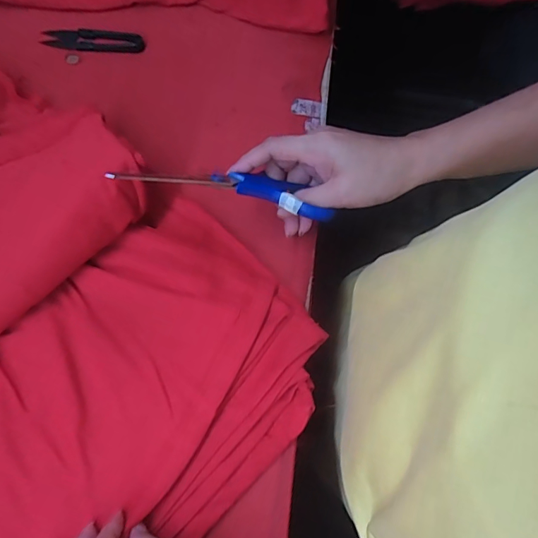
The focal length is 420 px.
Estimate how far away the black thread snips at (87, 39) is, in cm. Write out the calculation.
Opposite edges: (41, 40), (146, 44)
Actual span ≈ 10.8 cm
Span in pixels = √((146 − 41)² + (44 − 40)²) = 105 px
Depth = focal length × actual span ÷ span in pixels = 420 × 10.8 ÷ 105 = 43.2 cm
